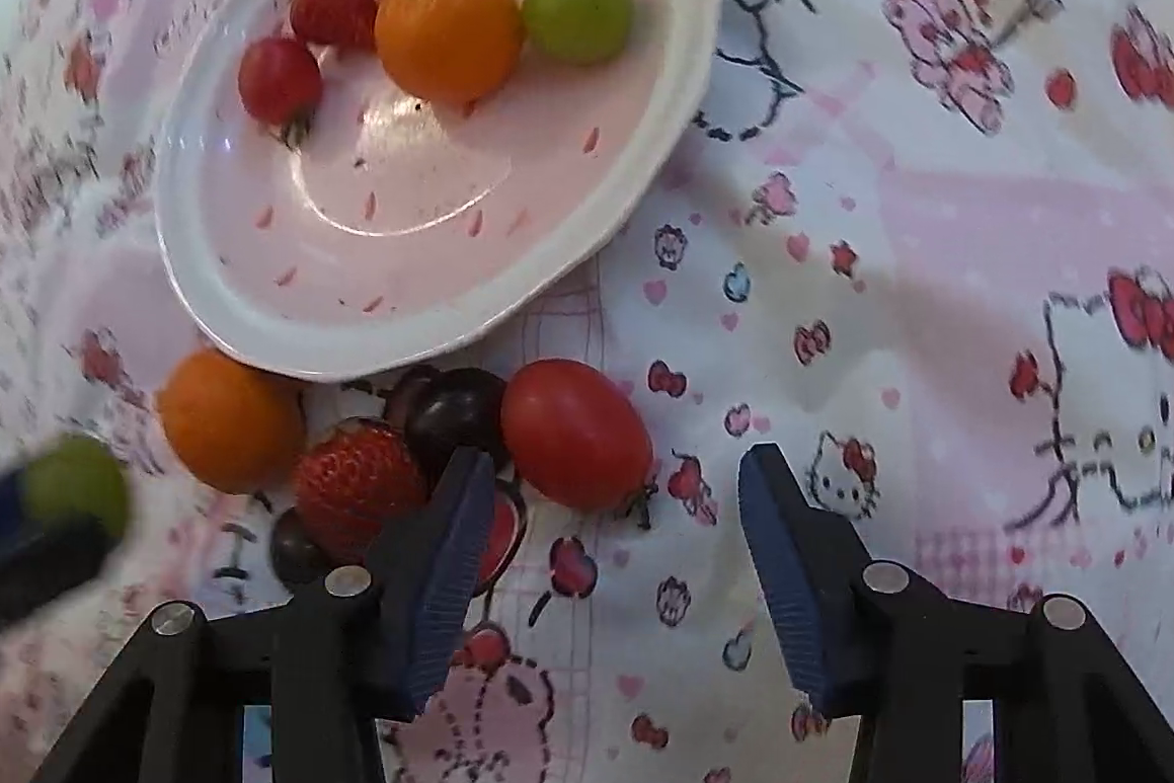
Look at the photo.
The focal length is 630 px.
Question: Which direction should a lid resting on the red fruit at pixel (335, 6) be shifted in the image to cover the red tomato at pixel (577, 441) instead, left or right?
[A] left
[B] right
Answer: B

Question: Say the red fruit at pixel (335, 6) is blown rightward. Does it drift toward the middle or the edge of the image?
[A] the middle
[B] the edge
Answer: A

